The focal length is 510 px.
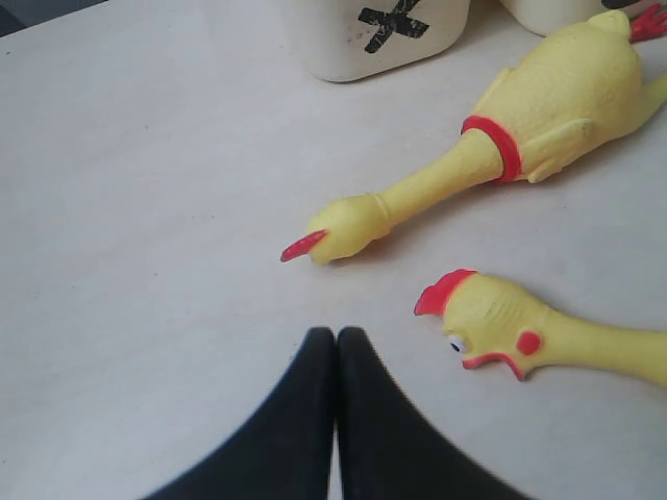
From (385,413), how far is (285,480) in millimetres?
23

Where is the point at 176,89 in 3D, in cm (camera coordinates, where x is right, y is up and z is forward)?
(-14.7, 13.0, 48.8)

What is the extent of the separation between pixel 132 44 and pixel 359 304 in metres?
0.374

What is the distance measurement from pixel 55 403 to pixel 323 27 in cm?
33.1

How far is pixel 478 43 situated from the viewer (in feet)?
1.501

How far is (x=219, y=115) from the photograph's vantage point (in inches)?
18.19

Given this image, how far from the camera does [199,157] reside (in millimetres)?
440

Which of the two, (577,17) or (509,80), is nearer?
(509,80)

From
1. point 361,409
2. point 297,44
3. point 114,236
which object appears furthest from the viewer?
point 297,44

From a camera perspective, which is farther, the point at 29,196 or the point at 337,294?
the point at 29,196

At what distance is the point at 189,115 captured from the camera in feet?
1.535

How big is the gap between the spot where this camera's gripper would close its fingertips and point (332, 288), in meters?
0.242

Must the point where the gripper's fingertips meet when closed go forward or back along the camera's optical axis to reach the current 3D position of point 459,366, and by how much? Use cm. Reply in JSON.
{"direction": "forward", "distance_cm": 20.2}

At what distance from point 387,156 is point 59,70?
357mm

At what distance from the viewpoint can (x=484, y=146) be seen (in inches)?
13.33

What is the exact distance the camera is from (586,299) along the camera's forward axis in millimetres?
331

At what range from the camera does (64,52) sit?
54.2 centimetres

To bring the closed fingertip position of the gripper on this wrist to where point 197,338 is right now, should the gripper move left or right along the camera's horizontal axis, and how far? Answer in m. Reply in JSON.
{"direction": "left", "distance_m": 0.095}

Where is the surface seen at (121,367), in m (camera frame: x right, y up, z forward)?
(-0.145, -0.097, 0.356)

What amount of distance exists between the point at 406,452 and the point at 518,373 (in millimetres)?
259

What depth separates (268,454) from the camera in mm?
68

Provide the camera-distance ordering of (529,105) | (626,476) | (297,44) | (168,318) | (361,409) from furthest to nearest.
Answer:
1. (297,44)
2. (168,318)
3. (529,105)
4. (626,476)
5. (361,409)

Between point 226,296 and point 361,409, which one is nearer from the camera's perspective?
point 361,409

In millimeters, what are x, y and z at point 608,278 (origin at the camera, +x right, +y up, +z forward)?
(179, -34, 335)

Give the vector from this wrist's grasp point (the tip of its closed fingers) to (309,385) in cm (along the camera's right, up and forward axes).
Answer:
(-0.6, 0.4, -3.2)

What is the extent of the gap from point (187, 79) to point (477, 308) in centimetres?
35.0

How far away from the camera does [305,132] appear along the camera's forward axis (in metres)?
0.436
